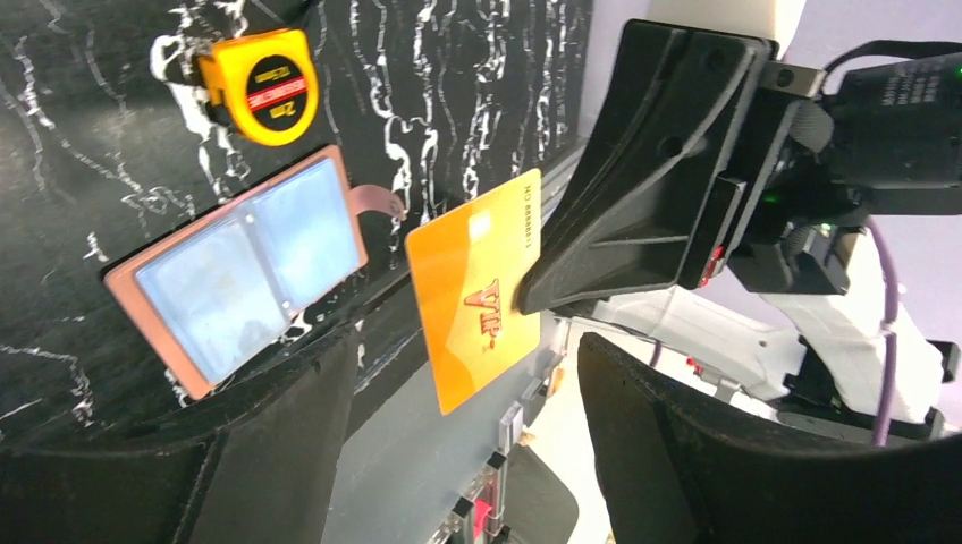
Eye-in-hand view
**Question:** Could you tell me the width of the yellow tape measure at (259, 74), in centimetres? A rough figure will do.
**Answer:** 6 cm

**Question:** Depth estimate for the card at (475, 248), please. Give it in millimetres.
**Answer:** 156 mm

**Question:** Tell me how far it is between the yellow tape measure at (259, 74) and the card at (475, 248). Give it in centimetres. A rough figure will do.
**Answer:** 17 cm

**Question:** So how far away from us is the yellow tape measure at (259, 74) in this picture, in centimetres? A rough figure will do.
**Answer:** 25 cm

